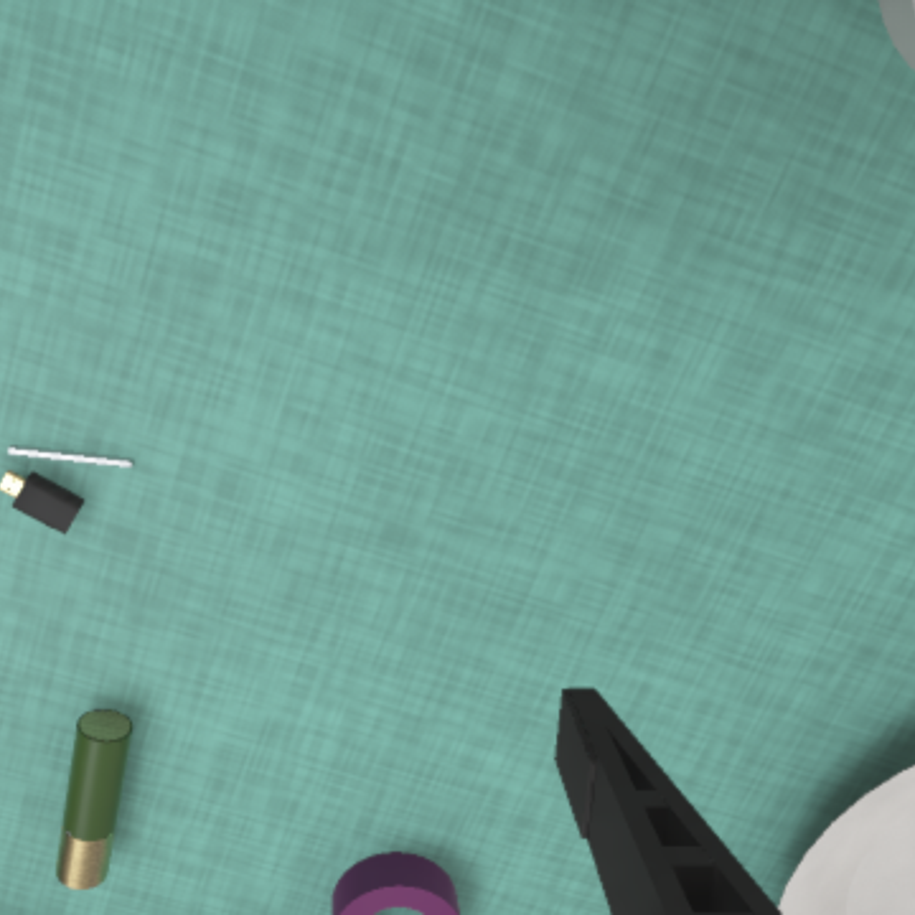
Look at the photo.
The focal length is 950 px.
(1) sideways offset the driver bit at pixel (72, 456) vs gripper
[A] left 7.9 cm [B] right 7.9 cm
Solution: [A]
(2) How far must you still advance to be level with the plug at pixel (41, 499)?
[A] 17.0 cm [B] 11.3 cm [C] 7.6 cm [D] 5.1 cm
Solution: [A]
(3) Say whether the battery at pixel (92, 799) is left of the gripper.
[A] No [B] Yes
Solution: [B]
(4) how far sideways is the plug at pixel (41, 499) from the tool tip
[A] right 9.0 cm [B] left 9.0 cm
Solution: [B]
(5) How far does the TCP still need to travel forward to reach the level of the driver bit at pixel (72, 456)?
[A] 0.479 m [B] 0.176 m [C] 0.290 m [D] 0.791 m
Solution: [B]
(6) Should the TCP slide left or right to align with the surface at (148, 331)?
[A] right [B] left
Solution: [B]
